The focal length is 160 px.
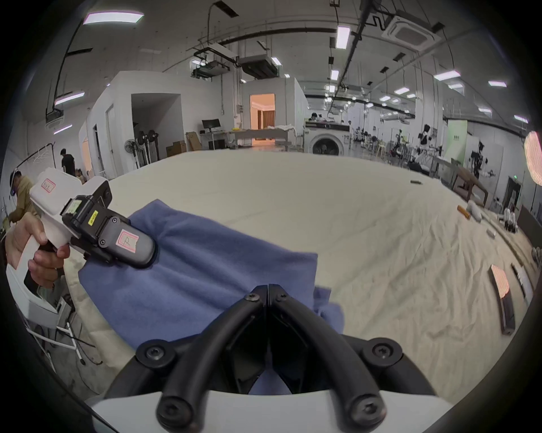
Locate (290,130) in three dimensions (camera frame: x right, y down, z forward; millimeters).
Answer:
(260, -1185, 2000)

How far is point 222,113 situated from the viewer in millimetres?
5746

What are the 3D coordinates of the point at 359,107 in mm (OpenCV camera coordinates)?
(4110, -5094, 5590)

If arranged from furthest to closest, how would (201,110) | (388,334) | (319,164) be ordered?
1. (201,110)
2. (319,164)
3. (388,334)

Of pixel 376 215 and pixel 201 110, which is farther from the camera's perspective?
pixel 201 110

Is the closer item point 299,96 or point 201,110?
point 201,110

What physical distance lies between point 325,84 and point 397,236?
8.771 m

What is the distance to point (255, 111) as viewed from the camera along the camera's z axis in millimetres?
6212

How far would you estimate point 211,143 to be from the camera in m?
5.567

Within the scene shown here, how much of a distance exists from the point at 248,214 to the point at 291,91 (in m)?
7.326

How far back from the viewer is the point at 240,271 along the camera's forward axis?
0.460ft

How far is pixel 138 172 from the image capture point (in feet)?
2.444

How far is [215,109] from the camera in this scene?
18.324 feet

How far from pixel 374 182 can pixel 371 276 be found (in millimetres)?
422

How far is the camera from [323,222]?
0.268 metres

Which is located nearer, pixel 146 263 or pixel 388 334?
pixel 388 334

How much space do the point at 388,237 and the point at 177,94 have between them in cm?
640.6

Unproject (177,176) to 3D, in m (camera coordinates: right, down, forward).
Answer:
(-0.368, -0.158, 0.552)

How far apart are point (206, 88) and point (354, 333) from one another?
7.474 metres

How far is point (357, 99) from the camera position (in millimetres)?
5490

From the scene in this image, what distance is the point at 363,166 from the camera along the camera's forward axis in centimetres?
68.3

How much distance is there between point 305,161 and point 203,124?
5964mm

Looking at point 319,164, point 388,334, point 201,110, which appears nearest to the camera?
point 388,334
